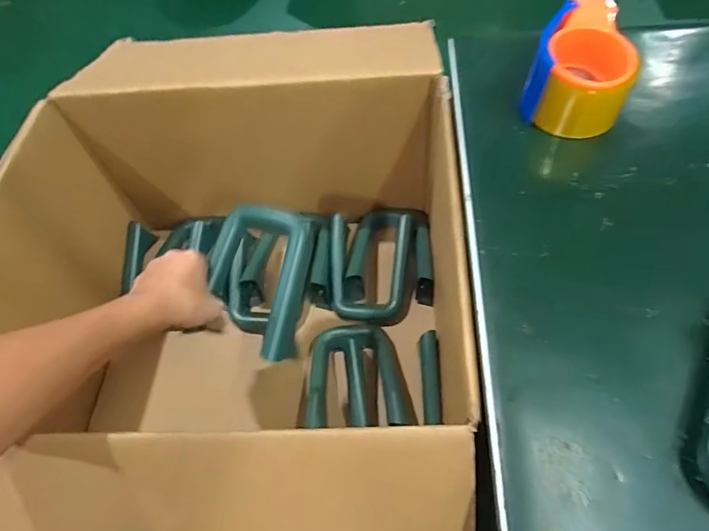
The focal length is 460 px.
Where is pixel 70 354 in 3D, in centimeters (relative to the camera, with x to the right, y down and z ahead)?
(-20.5, 6.5, 33.9)

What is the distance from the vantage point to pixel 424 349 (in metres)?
0.580

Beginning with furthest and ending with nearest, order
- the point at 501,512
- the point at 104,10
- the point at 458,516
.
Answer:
the point at 104,10
the point at 458,516
the point at 501,512

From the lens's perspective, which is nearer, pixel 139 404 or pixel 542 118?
pixel 542 118

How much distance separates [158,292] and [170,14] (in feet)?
7.395

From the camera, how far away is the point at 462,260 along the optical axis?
39.8cm

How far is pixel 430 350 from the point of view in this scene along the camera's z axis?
0.577 m

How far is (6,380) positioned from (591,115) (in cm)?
53.3

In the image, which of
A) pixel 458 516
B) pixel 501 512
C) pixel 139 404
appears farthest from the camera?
pixel 139 404

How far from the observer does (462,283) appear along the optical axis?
38.7 cm

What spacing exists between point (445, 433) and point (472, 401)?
31 millimetres

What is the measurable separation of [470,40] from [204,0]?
1.240 meters

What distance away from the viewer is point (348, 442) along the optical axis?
0.343m

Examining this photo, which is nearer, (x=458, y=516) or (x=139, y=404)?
(x=458, y=516)

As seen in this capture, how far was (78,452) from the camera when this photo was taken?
351 millimetres

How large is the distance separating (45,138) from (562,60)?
0.595 m

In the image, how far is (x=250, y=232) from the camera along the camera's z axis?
74.4 cm

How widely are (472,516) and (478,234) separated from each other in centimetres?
22.9

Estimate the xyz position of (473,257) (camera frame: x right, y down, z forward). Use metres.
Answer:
(0.105, -0.007, 0.401)

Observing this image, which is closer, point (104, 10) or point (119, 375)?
point (119, 375)

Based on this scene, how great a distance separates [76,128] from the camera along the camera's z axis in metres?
0.603

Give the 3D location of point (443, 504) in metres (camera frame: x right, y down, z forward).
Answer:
(0.067, 0.179, 0.337)

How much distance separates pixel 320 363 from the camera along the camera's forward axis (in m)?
0.610
